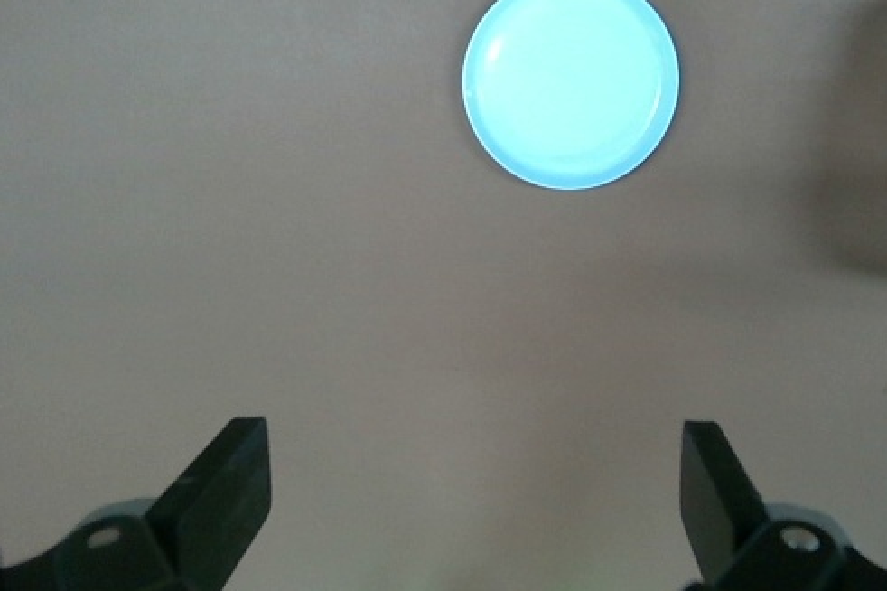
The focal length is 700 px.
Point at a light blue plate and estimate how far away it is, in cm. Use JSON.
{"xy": [571, 60], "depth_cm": 60.8}
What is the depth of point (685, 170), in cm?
63.1
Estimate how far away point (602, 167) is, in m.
0.622
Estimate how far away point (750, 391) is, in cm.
66.2
